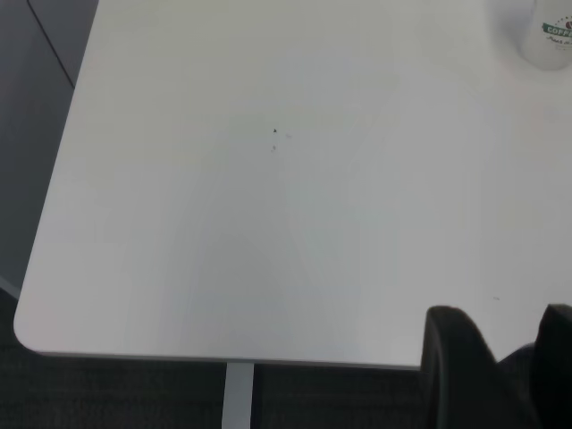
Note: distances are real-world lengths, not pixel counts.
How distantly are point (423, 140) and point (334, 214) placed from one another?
0.403 ft

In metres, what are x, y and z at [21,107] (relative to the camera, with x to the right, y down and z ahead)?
(-0.437, -0.184, 0.894)

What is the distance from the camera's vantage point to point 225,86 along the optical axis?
0.58 meters

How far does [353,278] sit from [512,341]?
0.462ft

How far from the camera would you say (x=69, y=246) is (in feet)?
1.65

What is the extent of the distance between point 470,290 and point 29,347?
0.38 metres

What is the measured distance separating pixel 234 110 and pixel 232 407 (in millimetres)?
737

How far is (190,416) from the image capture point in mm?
1137

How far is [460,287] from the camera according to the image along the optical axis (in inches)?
18.97

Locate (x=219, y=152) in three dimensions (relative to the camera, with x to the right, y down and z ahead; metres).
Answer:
(-0.072, -0.069, 0.546)

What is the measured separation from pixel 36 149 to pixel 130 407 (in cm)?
55.8

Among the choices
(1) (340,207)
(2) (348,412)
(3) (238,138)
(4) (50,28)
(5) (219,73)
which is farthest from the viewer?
(2) (348,412)

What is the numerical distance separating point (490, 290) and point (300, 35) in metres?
0.34

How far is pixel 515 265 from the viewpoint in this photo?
0.49 metres

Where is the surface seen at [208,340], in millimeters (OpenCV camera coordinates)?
(-71, 102, 464)

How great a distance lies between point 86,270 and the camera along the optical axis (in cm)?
49.3

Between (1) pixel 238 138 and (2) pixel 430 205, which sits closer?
(2) pixel 430 205

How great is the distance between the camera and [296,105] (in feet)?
1.87

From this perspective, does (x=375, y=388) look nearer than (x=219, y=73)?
No

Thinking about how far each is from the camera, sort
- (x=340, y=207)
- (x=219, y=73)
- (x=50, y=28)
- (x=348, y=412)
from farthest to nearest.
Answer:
(x=348, y=412)
(x=50, y=28)
(x=219, y=73)
(x=340, y=207)

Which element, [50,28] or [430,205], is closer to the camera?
[430,205]

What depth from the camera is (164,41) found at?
610 mm

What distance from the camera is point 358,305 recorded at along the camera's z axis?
476mm
